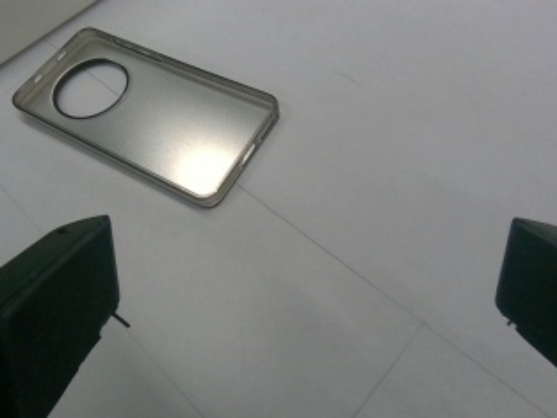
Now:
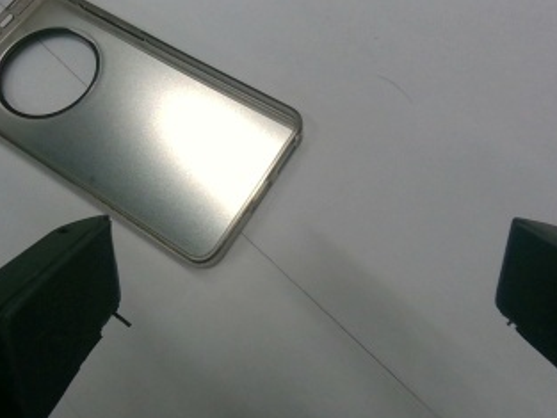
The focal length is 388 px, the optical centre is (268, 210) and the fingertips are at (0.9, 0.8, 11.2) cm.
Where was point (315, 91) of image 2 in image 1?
[287, 84]
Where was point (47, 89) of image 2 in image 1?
[90, 100]
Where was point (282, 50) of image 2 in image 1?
[261, 59]
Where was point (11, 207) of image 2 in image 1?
[64, 179]
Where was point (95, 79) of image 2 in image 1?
[125, 90]
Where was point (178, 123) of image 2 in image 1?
[186, 114]
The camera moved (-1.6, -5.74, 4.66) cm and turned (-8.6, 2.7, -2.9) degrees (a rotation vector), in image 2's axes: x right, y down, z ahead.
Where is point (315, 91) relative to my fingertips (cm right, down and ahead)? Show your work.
In image 1: (287, 84)
Lens distortion: small
Corrected for the turn = (287, 84) rotated by (8.6, -2.7, 2.9) degrees = (278, 17)
Disparity in y = 17 - 91 = -74 px
Pixels from centre = 17 - 210 = -193 px
Depth = (focal length * move down - pixels from centre * move ahead) / disparity = (388 * (-5.74) - (-193) * 4.66) / (-74) = (-2227.12 - (-899.38)) / (-74) = -1327.74 / (-74) = 17.9 cm
Right of the camera = (x - centre x) * depth / focal length = (315 - 268) * 17.9 / 388 = 2.2 cm
Down from the camera = (y - centre y) * depth / focal length = (91 - 210) * 17.9 / 388 = -5.5 cm
From the fingertips = (right, down, depth) - fingertips = (2.2, -5.5, 17.9) - (0.9, 0.8, 11.2) = (1.3, -6.3, 6.7) cm
Between the fingers? no
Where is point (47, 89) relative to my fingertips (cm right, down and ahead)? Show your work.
In image 1: (90, 100)
Lens distortion: small
Corrected for the turn = (90, 100) rotated by (8.6, -2.7, 2.9) degrees = (64, 20)
Disparity in y = 20 - 89 = -69 px
Pixels from centre = 20 - 210 = -190 px
Depth = (focal length * move down - pixels from centre * move ahead) / disparity = (388 * (-5.74) - (-190) * 4.66) / (-69) = (-2227.12 - (-885.4)) / (-69) = -1341.72 / (-69) = 19.4 cm
Right of the camera ≈ -11.2 cm
Down from the camera ≈ -6.1 cm
From the fingertips = (right, down, depth) - fingertips = (-11.2, -6.1, 19.4) - (0.9, 0.8, 11.2) = (-12.1, -6.9, 8.2) cm
Between the fingers? no
